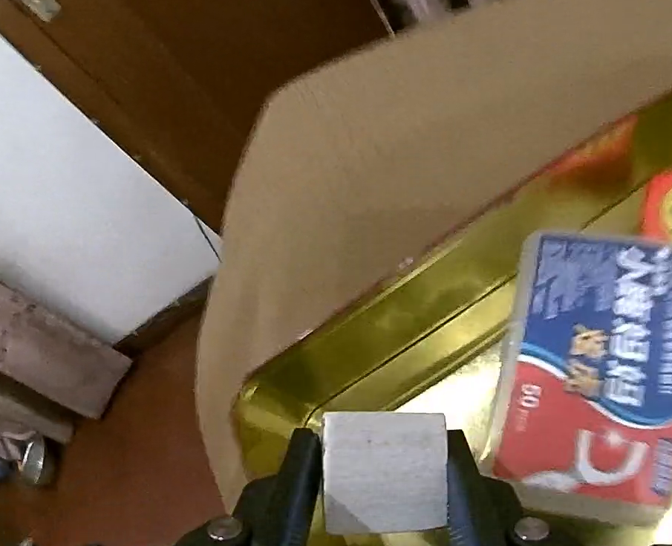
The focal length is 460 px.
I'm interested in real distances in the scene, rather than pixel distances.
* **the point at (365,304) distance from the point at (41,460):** 1.950 m
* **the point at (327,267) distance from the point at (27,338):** 1.491 m
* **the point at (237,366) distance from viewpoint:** 0.249 m
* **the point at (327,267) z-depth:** 0.251 m
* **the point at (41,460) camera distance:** 1.479 m
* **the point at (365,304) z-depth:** 0.164 m
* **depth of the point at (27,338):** 1.289 m
